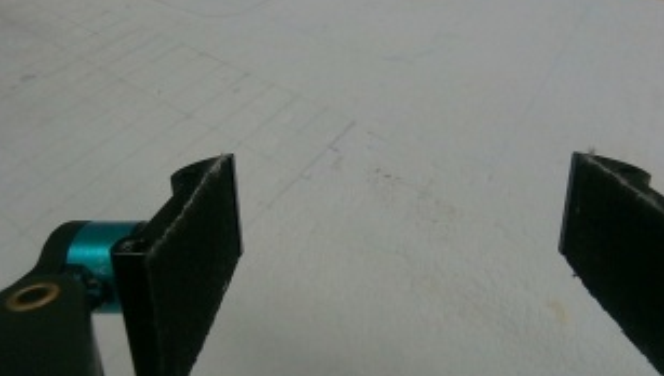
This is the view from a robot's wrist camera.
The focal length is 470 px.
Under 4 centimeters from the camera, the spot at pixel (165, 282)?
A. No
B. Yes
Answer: A.
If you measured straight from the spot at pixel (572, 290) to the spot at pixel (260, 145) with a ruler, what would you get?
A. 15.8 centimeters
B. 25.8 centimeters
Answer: A.
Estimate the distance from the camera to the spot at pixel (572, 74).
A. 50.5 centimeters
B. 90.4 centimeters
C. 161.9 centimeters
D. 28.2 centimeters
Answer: D.
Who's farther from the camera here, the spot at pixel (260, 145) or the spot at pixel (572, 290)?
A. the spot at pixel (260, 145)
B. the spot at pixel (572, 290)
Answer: A.
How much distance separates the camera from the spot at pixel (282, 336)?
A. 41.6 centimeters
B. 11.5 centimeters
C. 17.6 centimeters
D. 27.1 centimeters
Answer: C.
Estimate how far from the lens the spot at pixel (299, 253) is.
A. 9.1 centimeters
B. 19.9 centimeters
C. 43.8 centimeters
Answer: B.
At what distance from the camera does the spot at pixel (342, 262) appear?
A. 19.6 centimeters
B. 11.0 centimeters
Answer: A.
